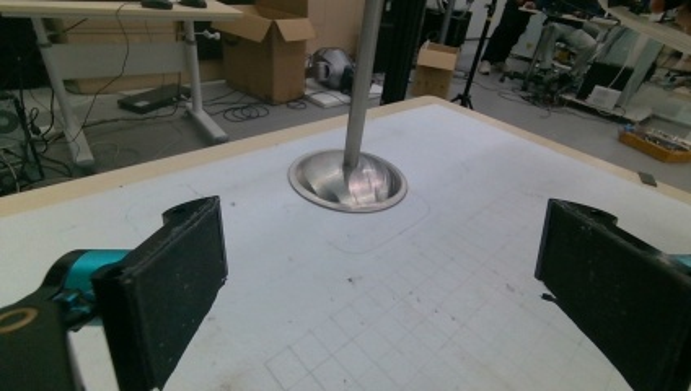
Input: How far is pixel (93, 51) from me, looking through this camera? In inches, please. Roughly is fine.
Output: 61 in
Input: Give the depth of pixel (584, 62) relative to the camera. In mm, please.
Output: 3312 mm
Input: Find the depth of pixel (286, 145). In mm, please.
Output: 508 mm
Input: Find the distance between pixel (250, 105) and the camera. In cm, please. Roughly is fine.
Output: 227 cm
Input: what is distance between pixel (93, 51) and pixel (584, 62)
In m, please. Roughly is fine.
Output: 3.85 m
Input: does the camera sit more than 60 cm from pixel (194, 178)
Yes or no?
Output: no
